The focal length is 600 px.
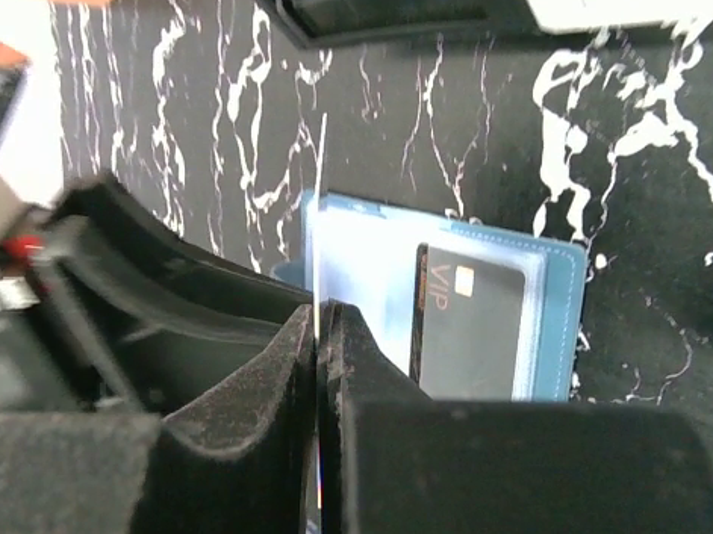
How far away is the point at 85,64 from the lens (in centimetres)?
53.8

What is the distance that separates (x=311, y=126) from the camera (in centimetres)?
31.2

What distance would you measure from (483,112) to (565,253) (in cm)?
6.4

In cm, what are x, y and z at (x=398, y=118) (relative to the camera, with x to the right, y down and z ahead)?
(1.9, -6.7, 26.5)

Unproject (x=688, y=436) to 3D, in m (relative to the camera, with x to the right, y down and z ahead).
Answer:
(0.019, 0.010, 0.035)

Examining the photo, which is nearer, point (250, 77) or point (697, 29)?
point (697, 29)

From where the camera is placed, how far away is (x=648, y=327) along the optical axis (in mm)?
198

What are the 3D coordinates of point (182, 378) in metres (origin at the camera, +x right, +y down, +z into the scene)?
(-0.058, 0.037, 0.200)

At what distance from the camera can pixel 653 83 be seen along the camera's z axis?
7.23 inches

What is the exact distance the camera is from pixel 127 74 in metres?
0.471

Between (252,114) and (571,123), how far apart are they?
0.202m

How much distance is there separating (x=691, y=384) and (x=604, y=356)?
0.029 meters

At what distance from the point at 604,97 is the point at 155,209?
370 mm

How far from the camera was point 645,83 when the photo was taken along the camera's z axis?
0.186 m

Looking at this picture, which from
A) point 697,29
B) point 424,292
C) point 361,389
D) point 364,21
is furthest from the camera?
point 424,292

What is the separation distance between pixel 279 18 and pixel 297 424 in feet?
0.681

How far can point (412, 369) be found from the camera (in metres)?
0.269

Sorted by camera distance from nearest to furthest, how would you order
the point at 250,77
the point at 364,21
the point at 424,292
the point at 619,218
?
the point at 619,218
the point at 364,21
the point at 424,292
the point at 250,77

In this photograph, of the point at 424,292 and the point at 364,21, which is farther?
the point at 424,292

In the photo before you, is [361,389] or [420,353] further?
[420,353]

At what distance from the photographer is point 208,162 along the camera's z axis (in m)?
0.399

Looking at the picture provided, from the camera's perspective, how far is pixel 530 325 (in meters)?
0.221

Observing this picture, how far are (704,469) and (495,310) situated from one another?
19.9 centimetres
